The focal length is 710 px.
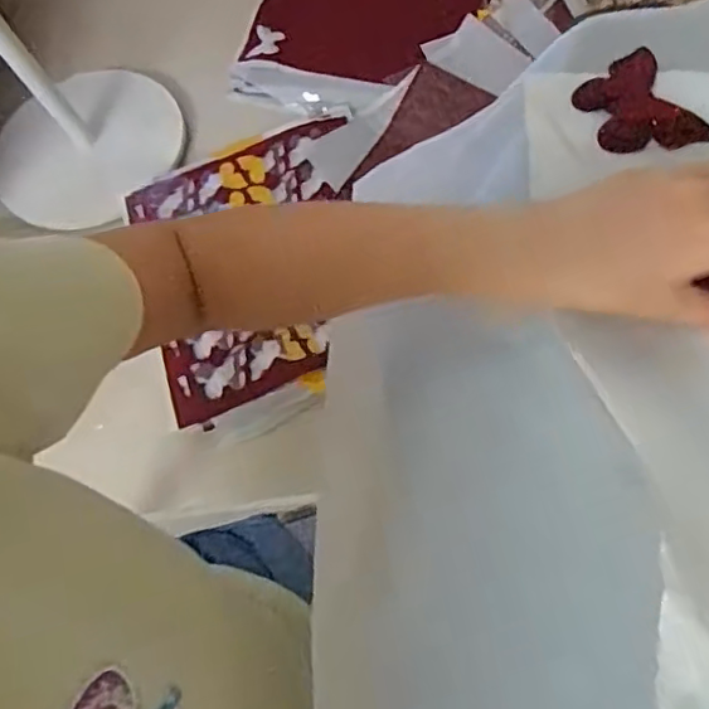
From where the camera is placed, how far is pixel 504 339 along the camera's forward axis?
384 mm

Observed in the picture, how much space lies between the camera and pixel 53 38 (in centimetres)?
133.6

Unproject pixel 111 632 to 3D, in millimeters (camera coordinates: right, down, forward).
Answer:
(-88, 100, 302)

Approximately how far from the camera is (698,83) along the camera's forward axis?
16.72 inches

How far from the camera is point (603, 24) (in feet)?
1.490

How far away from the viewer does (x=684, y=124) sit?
416 mm

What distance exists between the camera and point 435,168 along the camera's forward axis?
549mm

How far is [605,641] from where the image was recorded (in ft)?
1.144

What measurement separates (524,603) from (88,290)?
0.850 feet

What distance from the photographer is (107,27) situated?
136.1cm

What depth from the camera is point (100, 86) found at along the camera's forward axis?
53.08 inches

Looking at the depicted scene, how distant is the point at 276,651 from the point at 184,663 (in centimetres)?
13.1

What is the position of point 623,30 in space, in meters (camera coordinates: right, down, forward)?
(0.190, -0.228, 0.448)

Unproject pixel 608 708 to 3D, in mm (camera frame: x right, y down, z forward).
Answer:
(119, 159, 339)
